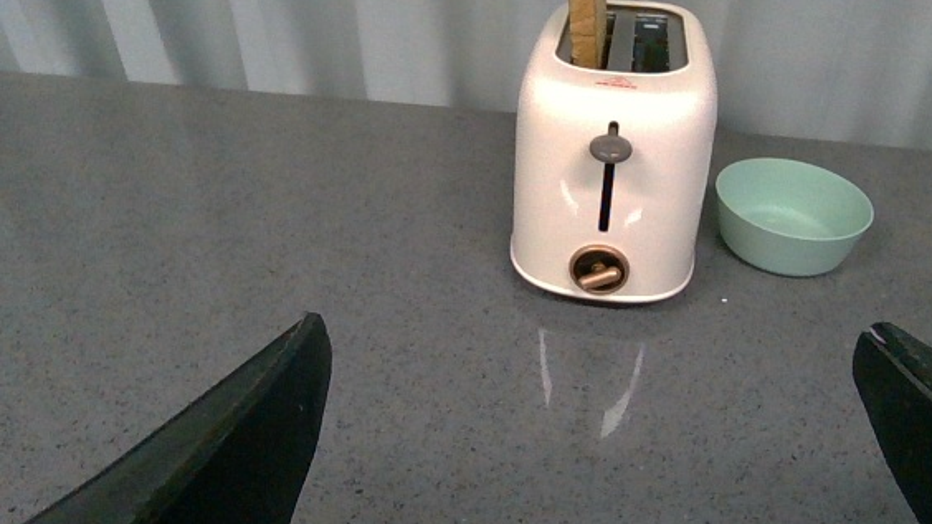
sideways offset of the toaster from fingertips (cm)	right: 4.0
